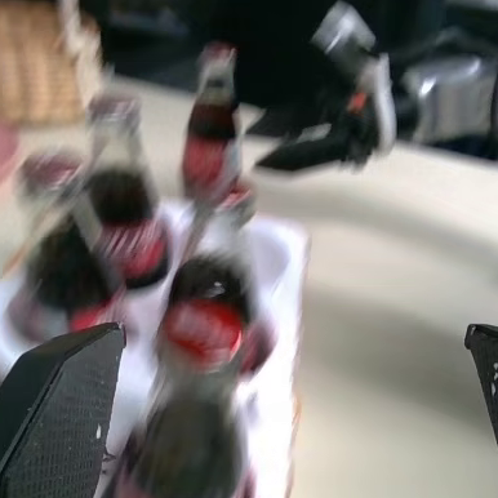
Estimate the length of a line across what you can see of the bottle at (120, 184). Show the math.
True span ≈ 11.8 cm
Endpoints: (100, 94), (144, 287)
Apparent span = √((144 − 100)² + (287 − 94)²) = 198 px
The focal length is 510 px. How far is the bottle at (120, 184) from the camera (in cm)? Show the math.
Distance from the camera = focal length × true span ÷ apparent span = 510 × 11.8 ÷ 198 = 30.4 cm
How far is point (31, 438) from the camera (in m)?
0.06
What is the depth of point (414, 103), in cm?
39.6
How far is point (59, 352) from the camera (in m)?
0.08
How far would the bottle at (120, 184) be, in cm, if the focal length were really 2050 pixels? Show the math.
Distance from the camera = focal length × true span ÷ apparent span = 2050 × 11.8 ÷ 198 = 122.2 cm
